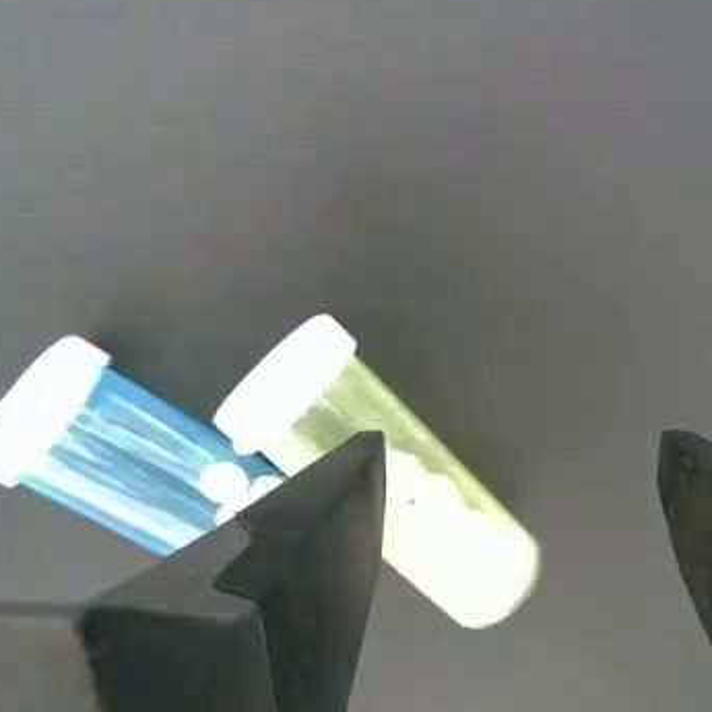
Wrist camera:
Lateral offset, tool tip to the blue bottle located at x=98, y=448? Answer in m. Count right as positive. -0.072
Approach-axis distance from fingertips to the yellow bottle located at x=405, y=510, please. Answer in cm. 1.2
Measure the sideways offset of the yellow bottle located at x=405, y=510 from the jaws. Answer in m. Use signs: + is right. -0.019
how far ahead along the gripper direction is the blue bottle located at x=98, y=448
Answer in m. 0.006
